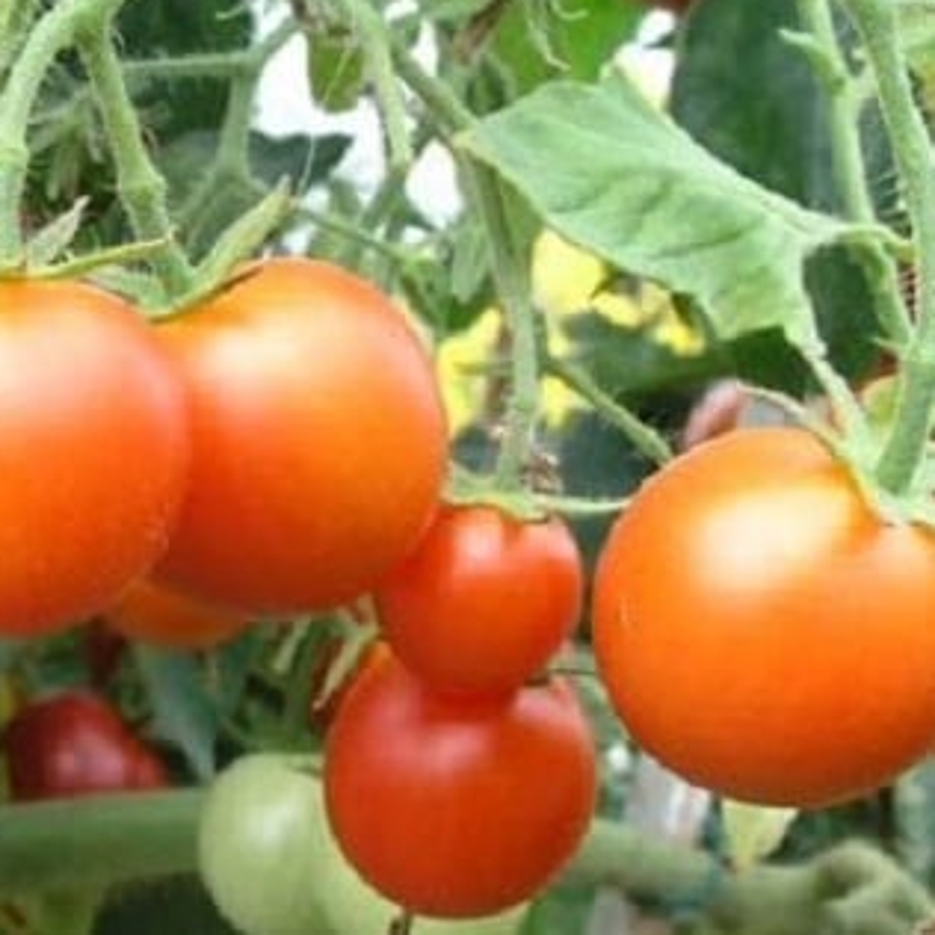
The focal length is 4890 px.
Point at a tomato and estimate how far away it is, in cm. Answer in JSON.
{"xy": [785, 622], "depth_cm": 47.1}
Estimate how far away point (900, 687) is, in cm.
47.0
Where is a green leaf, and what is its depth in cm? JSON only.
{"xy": [655, 202], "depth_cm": 48.8}
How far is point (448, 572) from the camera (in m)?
0.520
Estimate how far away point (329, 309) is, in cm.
48.4
